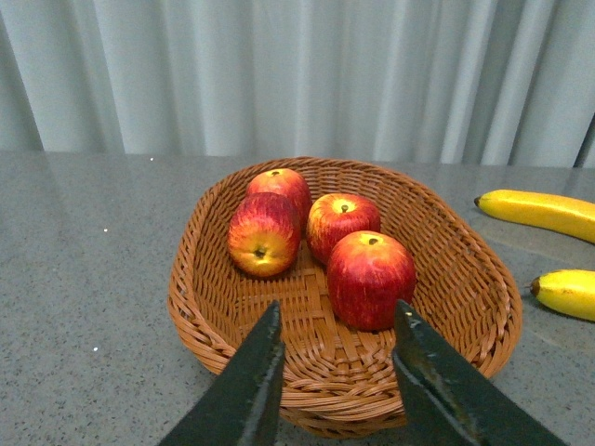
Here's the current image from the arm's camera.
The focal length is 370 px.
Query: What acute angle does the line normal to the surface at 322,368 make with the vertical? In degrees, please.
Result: 3°
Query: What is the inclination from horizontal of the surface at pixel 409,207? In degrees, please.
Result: 63°
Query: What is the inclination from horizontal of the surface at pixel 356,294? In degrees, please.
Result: 85°
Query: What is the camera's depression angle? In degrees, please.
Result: 29°
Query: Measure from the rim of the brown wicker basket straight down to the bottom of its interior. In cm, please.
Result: 6.0 cm
